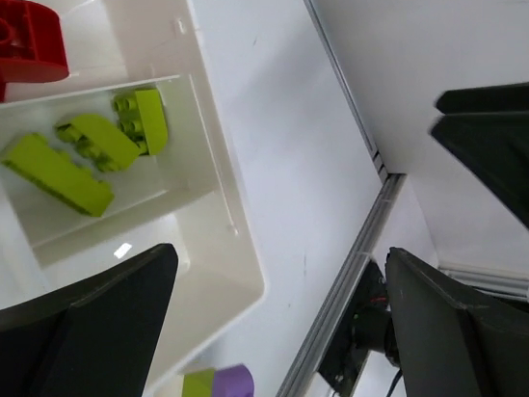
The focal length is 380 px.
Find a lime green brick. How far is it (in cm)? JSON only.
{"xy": [47, 168], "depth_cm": 23.0}
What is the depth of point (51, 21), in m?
0.21
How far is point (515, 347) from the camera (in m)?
0.06
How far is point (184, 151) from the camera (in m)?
0.29
